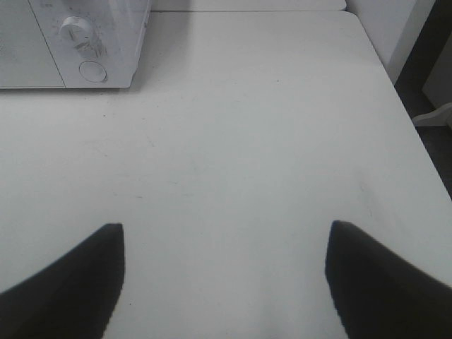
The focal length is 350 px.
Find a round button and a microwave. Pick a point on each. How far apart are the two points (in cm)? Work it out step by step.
Round button: pixel (93, 72), depth ≈ 48.4 cm
Microwave: pixel (60, 44), depth ≈ 45.0 cm
Offset across the image ≈ 3.9 cm
Depth offset = 48.4 − 45.0 = 3.4 cm
Distance = √(offset across the image² + depth offset²) = √(3.9² + 3.4²) = 5.2 cm
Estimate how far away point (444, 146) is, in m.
1.319
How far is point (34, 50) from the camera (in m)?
0.456
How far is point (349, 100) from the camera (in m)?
0.512
